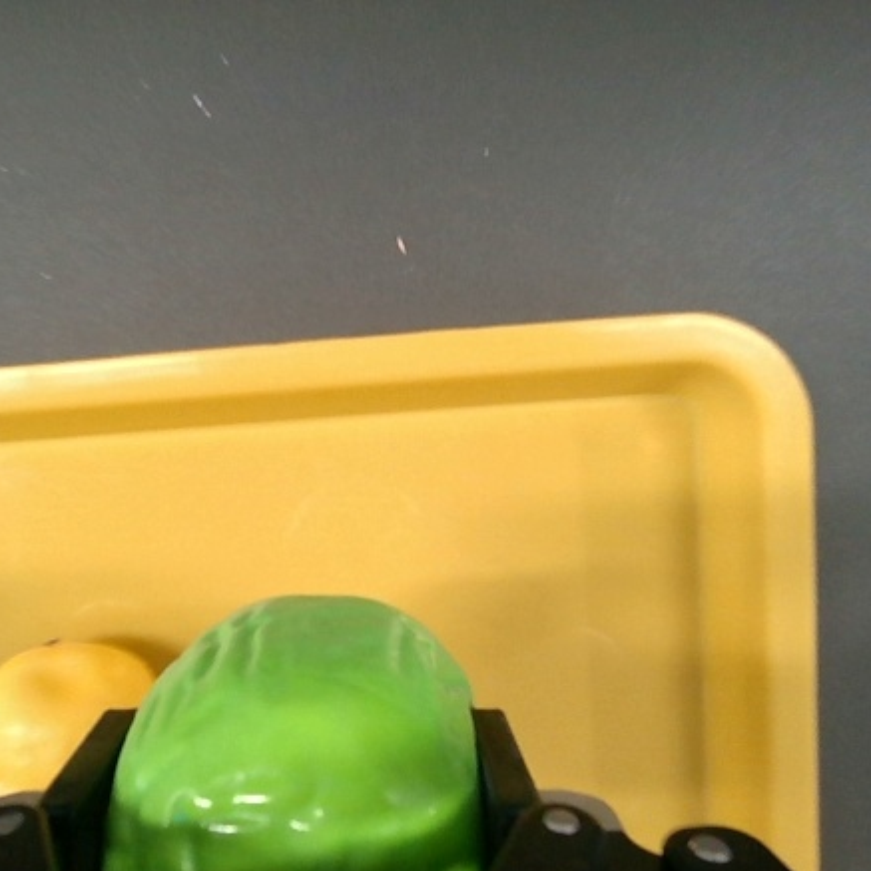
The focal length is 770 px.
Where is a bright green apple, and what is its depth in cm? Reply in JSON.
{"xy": [291, 776], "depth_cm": 11.2}
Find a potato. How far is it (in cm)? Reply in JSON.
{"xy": [34, 722], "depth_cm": 23.0}
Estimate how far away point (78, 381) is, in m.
0.23
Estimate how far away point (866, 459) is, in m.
0.25
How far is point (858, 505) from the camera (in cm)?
25.5
